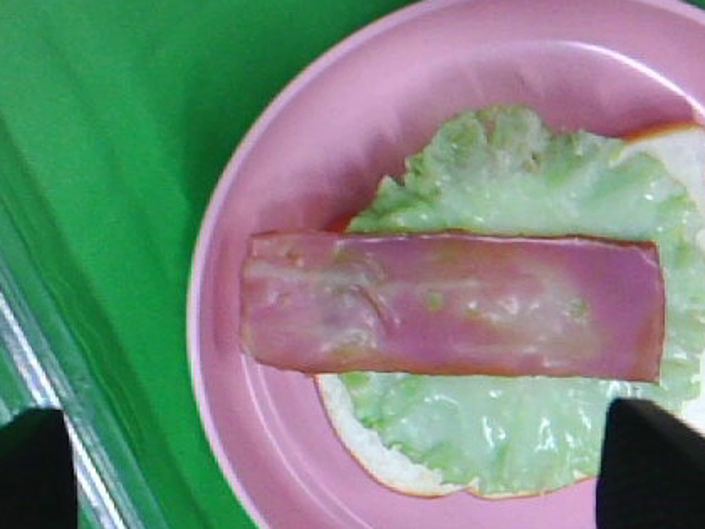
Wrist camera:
| distance camera to the spot at pixel (492, 491) | 27cm |
| the spot at pixel (161, 27) / the spot at pixel (348, 380) distance | 13cm |
| real distance the spot at pixel (155, 73) to the spot at pixel (368, 20) | 7cm |
